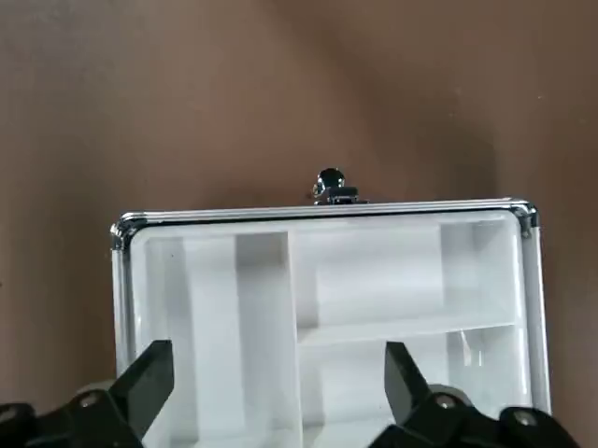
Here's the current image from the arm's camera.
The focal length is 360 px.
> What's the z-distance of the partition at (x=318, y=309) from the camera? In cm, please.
24.2 cm
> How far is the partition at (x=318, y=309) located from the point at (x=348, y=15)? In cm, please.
27.1 cm
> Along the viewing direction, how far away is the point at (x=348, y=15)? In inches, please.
13.2 in
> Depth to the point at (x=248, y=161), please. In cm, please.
31.7 cm
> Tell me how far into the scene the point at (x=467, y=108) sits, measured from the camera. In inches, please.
13.7 in
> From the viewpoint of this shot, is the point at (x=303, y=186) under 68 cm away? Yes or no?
yes
